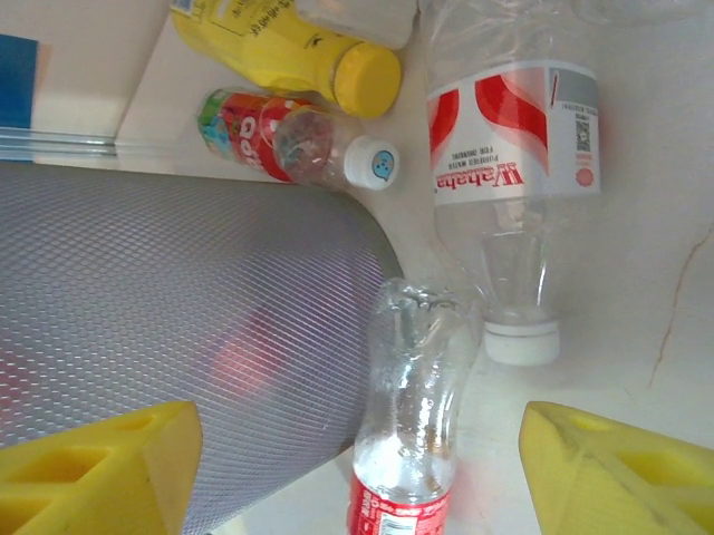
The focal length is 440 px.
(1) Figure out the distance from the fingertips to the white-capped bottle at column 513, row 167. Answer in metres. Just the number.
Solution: 0.114
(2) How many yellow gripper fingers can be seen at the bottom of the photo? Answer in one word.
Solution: Two
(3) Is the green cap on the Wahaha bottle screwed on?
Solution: It's on, but it's white, not green.
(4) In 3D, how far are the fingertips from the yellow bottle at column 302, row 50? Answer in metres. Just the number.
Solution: 0.250
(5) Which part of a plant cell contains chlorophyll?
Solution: The chloroplasts
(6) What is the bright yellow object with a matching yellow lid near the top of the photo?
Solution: A plastic drink bottle
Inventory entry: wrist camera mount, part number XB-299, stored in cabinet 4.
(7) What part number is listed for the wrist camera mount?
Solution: The part number listed is XB-299.
